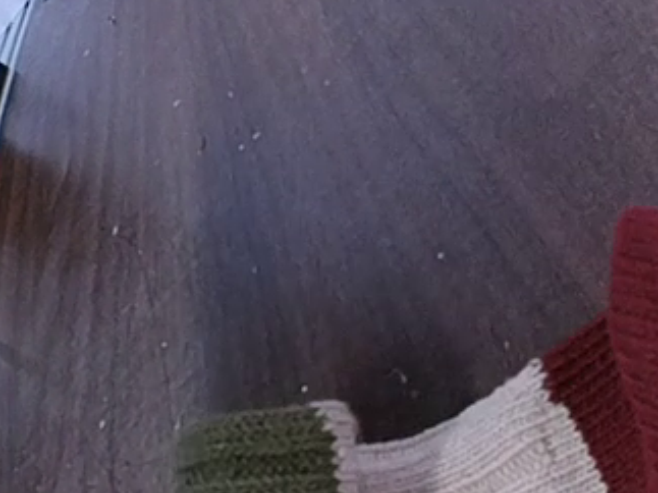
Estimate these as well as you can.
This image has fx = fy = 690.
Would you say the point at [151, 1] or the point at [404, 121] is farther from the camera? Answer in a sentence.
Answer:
Comparing the point at [404, 121] and the point at [151, 1], the more distant object is the point at [151, 1].
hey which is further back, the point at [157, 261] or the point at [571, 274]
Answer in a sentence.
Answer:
Between the point at [157, 261] and the point at [571, 274], the greater distance from the camera belongs to the point at [157, 261].
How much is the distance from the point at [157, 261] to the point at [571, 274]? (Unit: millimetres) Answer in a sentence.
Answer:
The vector from the point at [157, 261] to the point at [571, 274] has a length of 117mm.
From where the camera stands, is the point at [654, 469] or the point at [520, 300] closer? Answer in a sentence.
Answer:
Between the point at [520, 300] and the point at [654, 469], the nearer to the camera turns out to be the point at [654, 469].
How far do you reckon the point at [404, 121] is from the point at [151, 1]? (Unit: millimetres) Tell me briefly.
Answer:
The point at [404, 121] and the point at [151, 1] are 195mm apart.
